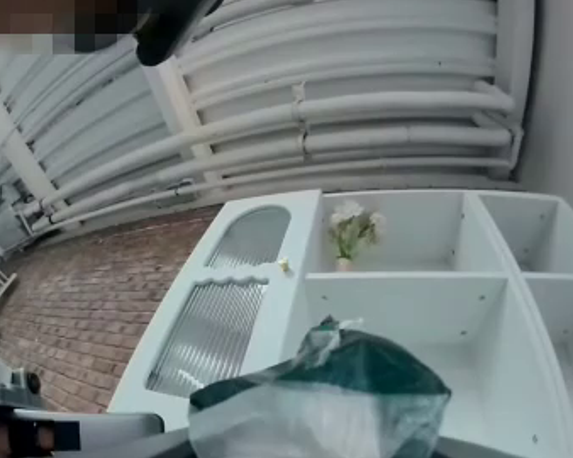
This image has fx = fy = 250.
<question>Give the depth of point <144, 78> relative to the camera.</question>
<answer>approx. 1.772 meters</answer>
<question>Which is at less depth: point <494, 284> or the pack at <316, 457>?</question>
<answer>the pack at <316, 457></answer>
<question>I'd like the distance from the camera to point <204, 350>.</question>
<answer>approx. 0.407 meters</answer>
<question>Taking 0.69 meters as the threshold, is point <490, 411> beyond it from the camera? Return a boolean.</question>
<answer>false</answer>
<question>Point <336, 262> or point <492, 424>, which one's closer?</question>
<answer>point <492, 424></answer>
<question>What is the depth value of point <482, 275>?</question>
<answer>approx. 0.400 meters</answer>
